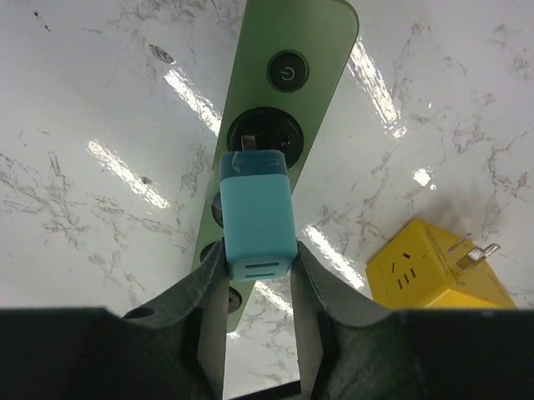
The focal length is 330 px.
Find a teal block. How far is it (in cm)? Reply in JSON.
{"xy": [256, 207], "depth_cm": 12.4}
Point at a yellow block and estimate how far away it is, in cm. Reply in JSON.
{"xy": [439, 270], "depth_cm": 19.0}
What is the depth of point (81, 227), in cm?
23.6
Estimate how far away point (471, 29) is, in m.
0.152
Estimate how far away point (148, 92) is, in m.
0.172
